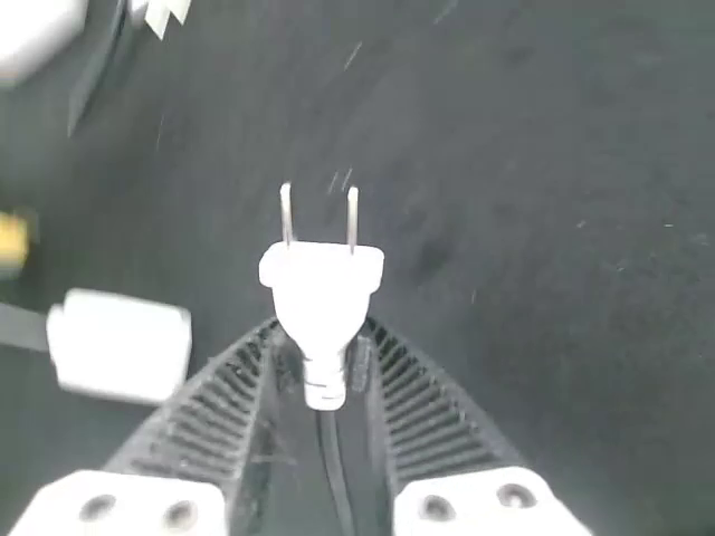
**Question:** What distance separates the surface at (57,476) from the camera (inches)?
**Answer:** about 8.6 in

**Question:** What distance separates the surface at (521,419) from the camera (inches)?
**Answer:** about 9.3 in

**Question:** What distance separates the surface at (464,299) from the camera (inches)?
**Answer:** about 9.6 in

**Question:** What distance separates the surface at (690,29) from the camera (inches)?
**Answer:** about 11.1 in

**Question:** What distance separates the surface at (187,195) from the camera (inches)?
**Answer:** about 9.5 in

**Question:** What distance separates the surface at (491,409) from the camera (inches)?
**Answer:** about 9.3 in

